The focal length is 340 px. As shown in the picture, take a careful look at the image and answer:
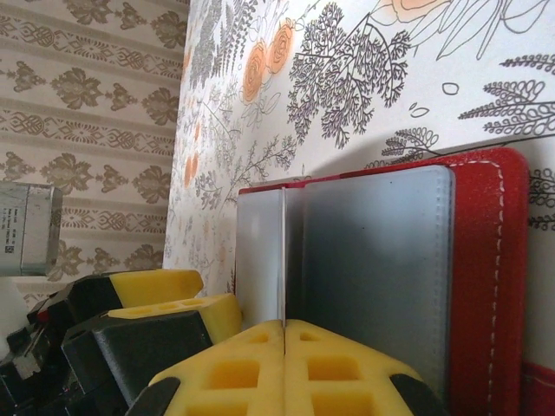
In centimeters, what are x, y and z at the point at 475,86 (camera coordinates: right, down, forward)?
(4.6, -2.9, 8.0)

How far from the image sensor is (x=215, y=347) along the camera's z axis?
75mm

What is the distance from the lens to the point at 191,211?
37.2 centimetres

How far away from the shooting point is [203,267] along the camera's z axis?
30.0cm

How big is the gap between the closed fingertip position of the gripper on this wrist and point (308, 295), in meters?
0.030

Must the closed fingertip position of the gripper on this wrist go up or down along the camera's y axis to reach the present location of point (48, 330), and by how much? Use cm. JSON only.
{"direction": "down", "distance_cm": 2.4}

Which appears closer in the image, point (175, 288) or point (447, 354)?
point (447, 354)

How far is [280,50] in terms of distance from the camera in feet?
0.619

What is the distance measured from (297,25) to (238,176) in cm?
10.3

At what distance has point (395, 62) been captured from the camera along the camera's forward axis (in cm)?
10.5

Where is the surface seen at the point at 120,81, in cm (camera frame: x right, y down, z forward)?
(-27.5, -21.8, 57.8)

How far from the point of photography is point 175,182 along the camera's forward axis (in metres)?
0.500

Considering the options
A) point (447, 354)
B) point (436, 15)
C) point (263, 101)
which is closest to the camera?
point (447, 354)

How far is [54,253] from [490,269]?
181mm

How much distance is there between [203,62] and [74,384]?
356 millimetres

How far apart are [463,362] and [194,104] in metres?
0.408

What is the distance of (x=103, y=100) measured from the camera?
1.862ft

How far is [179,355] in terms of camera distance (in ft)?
0.435

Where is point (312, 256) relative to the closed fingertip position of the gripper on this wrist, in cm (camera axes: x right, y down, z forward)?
(1.0, -1.8, 2.7)

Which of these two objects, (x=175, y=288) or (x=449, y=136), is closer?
(x=449, y=136)

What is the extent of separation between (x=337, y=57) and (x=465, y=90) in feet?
0.215

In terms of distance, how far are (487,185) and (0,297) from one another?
0.200 metres

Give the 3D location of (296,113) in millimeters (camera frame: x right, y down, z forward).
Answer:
(8, -45, 164)

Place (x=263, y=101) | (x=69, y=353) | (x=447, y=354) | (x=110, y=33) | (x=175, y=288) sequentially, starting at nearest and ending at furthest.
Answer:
(x=447, y=354), (x=69, y=353), (x=263, y=101), (x=175, y=288), (x=110, y=33)

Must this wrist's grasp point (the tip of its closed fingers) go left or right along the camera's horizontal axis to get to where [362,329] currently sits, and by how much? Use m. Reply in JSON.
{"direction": "right", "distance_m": 0.022}

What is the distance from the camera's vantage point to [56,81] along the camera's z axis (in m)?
0.537
